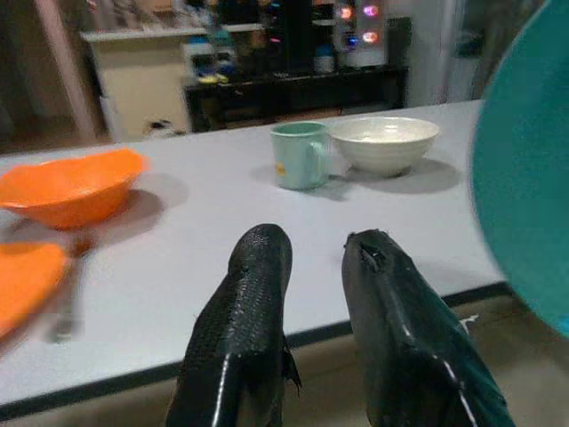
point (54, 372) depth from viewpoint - 25 cm
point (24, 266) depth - 34 cm
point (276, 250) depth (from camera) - 8 cm
